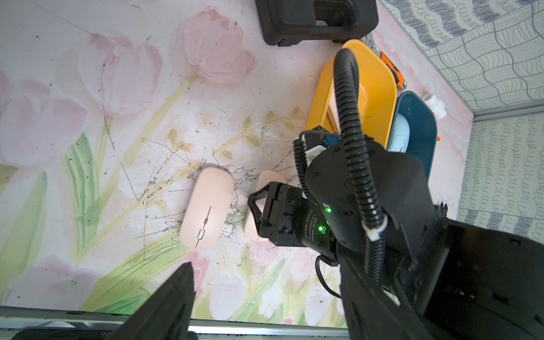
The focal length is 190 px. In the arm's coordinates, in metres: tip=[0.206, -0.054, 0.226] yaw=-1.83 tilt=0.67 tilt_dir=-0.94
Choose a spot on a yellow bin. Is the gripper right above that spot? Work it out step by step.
Yellow bin: pixel (376, 80)
Where the gripper would land: (207, 210)
Gap right in the image ~ 0.332 m
Gap up in the image ~ 0.226 m
Image right, in the arm's axes = (cos(yaw), sin(yaw)) = (cos(-1.83), sin(-1.83)) = (-0.256, -0.967)
Image up, in the arm's axes = (-sin(yaw), cos(yaw)) = (0.967, -0.256)
Move = gap right * image right + gap up * image up = 0.332 * (-0.256, -0.967) + 0.226 * (0.967, -0.256) = (0.134, -0.379) m
New position = tip + move = (0.206, -0.054) + (0.134, -0.379) = (0.340, -0.433) m
Length of the move = sqrt(0.134**2 + (-0.379)**2) = 0.402 m
Lined up (within 0.02 m)? 0.402 >= 0.02, so no
